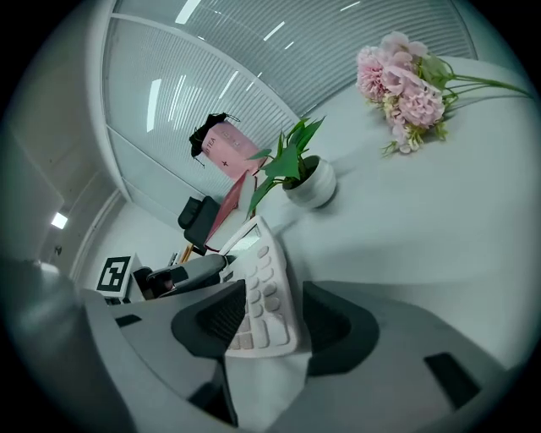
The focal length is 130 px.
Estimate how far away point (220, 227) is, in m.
0.301
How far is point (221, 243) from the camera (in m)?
0.334
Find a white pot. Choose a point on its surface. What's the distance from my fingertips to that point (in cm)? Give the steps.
Where the fingertips would meet: pixel (265, 279), depth ≈ 10.7 cm
White pot: pixel (316, 189), depth ≈ 12.4 cm
Ahead = object depth - fingertip depth = 12.4 - 10.7 = 1.7 cm
Right of the fingertips ≈ 5.1 cm
Down from the fingertips ≈ -8.3 cm
Total distance = √(ahead² + right² + down²) = √(1.7² + 5.1² + (-8.3)²) = 9.9 cm
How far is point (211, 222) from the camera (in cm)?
120.2
